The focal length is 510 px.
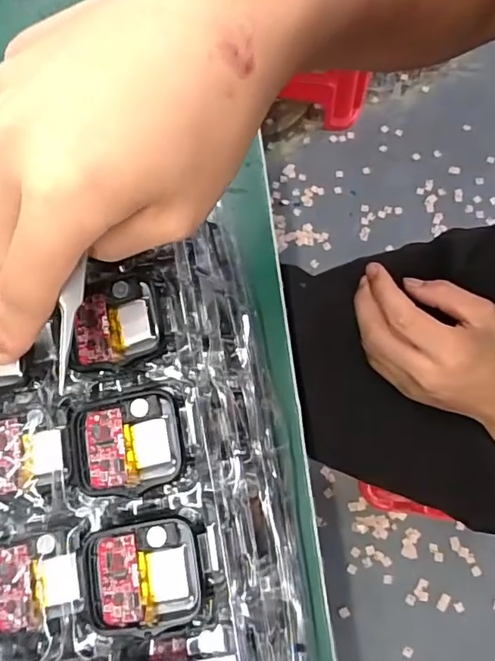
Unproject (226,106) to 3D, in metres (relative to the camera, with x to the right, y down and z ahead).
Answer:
(-0.007, -0.073, 0.166)

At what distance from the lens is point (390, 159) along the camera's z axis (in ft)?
3.761

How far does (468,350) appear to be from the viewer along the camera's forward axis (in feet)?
1.072

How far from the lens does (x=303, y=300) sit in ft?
1.333

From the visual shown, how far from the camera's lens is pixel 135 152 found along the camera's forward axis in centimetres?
15.4

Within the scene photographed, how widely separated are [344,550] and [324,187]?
0.744 m

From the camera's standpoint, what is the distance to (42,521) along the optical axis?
0.203 metres

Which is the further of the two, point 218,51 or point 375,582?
point 375,582

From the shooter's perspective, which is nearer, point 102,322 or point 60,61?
point 60,61

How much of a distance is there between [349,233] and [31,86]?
98.7 cm

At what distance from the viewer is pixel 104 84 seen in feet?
0.523

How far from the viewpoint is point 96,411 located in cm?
20.7

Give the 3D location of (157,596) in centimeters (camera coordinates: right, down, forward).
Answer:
(-3.4, 10.0, 19.0)

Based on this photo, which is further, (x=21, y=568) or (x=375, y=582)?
(x=375, y=582)

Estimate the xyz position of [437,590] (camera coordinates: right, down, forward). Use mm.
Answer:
(336, 457, 896)

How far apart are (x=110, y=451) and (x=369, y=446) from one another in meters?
0.242

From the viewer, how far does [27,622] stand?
194mm

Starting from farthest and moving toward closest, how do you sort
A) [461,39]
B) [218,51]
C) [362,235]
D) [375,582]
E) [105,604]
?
[362,235]
[375,582]
[461,39]
[105,604]
[218,51]

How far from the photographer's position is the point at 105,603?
0.188m

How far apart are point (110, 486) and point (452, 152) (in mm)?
1179

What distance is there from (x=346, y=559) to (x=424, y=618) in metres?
0.162

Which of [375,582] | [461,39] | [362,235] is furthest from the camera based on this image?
[362,235]
